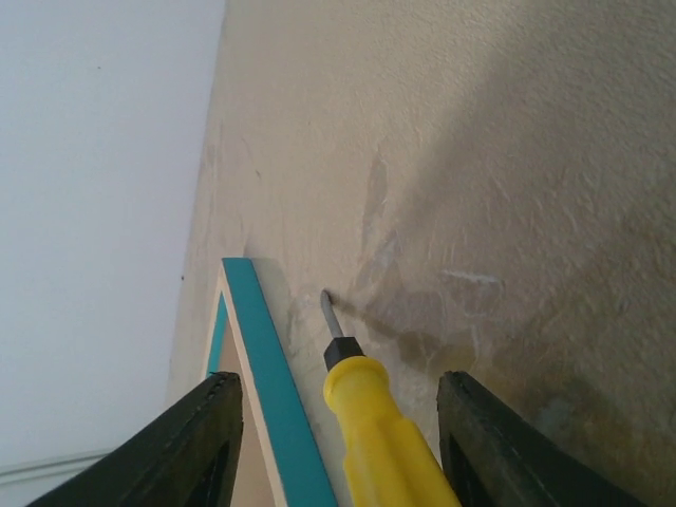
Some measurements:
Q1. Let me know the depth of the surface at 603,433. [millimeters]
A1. Roughly 75 millimeters.

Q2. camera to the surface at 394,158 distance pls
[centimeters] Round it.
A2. Approximately 14 centimeters.

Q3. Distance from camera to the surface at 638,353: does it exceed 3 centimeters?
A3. yes

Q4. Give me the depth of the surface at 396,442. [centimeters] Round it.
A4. Somewhere near 9 centimeters.

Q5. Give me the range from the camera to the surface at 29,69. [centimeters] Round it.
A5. Somewhere near 38 centimeters.

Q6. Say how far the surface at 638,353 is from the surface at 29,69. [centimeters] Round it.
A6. It's about 50 centimeters.

